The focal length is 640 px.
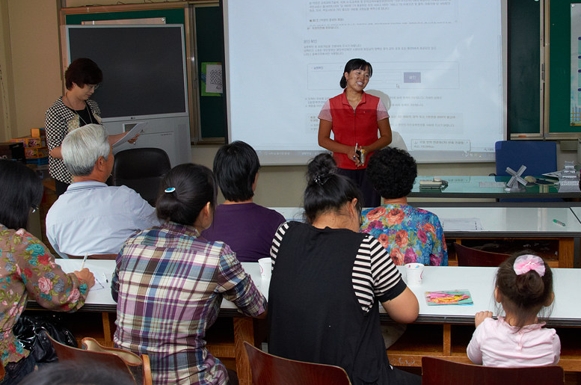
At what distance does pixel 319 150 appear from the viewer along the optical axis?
5.81 metres

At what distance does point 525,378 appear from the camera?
1.62 metres

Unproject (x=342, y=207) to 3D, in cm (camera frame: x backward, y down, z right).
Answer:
(-208, 5, 17)

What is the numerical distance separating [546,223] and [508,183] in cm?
107

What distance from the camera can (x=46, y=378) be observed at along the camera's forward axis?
792 mm

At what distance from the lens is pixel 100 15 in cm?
627

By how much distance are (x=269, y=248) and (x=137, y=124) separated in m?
2.62

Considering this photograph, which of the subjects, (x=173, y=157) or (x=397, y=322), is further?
(x=173, y=157)

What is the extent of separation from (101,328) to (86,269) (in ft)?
1.45

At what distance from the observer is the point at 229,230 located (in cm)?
280

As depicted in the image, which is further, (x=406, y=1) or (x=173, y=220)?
(x=406, y=1)

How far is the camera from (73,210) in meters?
2.93

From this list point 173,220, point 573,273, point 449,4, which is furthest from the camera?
point 449,4

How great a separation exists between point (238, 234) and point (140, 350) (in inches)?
33.5

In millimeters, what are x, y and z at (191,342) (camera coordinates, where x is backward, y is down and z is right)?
(-2052, 467, -304)

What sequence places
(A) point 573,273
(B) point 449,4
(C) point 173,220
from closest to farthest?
(C) point 173,220, (A) point 573,273, (B) point 449,4

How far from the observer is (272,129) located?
592 cm

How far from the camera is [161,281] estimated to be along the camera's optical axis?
1983 millimetres

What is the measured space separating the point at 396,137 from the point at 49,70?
3.56 metres

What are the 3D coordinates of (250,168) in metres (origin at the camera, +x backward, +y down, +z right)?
(-2.82, -0.10, -0.17)

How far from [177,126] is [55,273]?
3670mm

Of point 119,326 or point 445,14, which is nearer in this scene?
point 119,326

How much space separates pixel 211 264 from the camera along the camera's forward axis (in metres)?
1.98
